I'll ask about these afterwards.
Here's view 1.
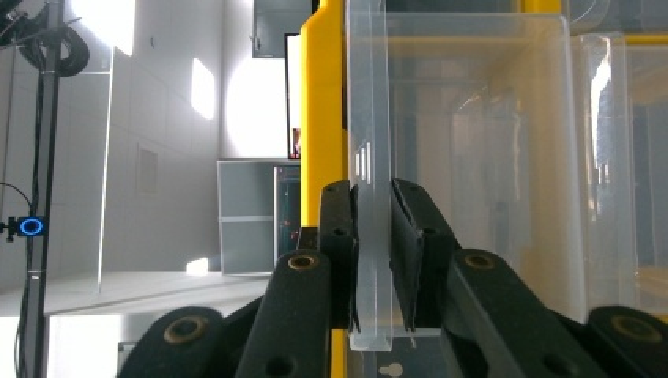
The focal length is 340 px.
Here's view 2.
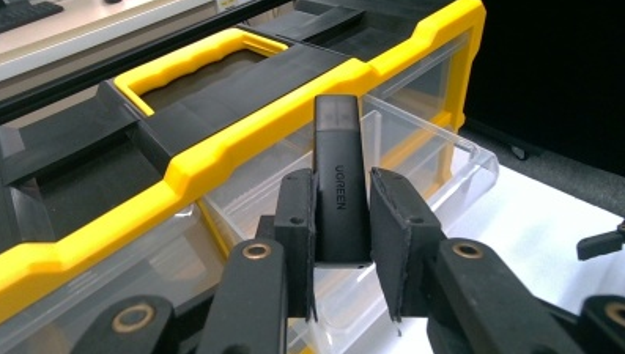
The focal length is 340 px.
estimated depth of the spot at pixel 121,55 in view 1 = 2.5 meters
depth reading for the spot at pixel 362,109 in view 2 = 0.2 meters
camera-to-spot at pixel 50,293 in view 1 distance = 1.6 meters
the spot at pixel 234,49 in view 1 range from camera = 3.9 meters
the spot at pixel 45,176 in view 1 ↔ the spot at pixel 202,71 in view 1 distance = 2.6 meters
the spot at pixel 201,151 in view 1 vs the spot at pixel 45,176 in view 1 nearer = The spot at pixel 45,176 in view 1
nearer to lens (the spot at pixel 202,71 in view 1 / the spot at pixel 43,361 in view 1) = The spot at pixel 43,361 in view 1
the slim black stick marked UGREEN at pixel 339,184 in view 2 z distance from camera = 0.1 meters
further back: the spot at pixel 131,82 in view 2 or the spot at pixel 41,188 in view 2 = The spot at pixel 131,82 in view 2
